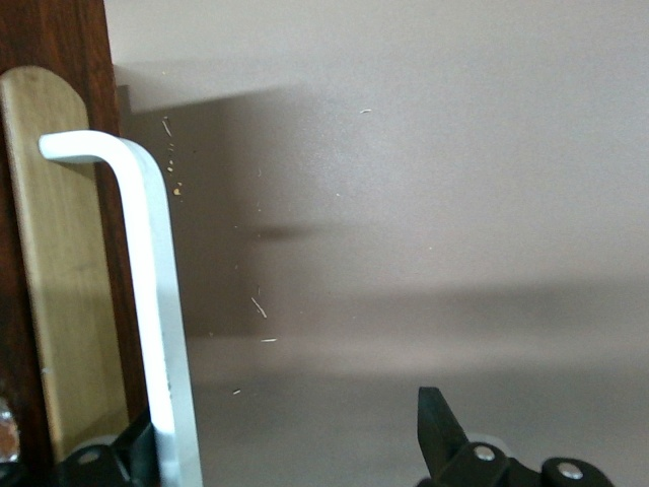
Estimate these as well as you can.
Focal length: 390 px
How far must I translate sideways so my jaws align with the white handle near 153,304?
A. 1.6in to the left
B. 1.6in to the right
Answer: A. 1.6in to the left
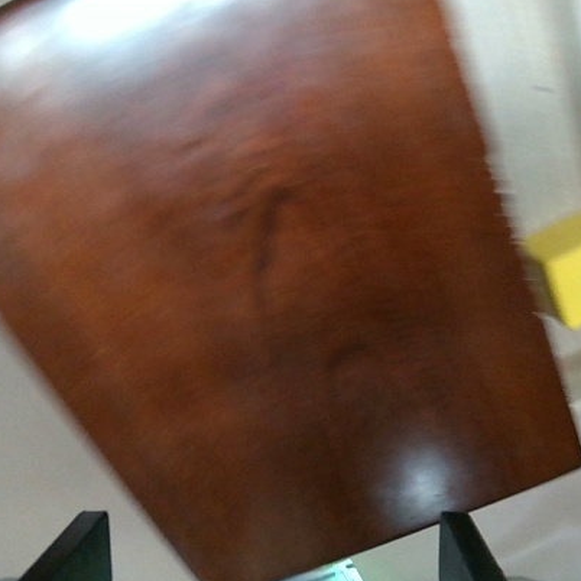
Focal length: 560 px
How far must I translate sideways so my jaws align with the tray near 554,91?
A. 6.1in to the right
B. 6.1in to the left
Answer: A. 6.1in to the right
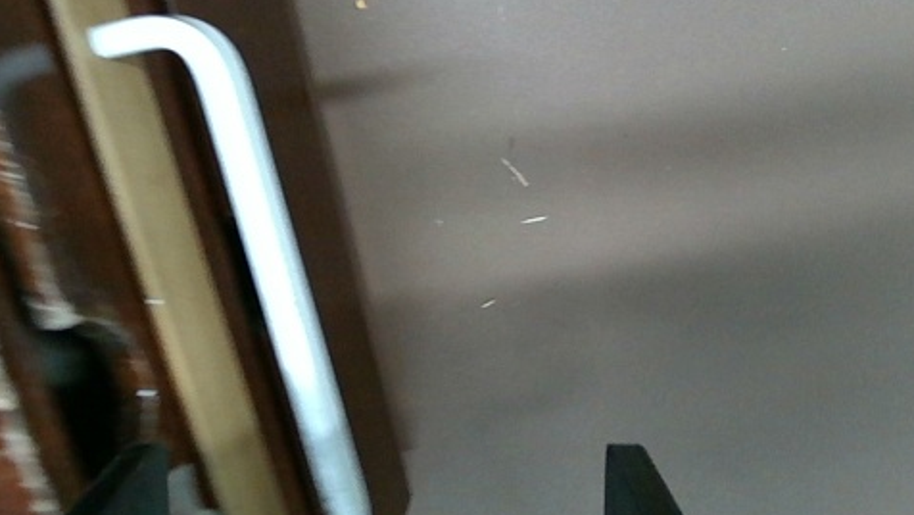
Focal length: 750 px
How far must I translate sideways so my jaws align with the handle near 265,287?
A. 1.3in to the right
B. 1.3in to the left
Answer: B. 1.3in to the left
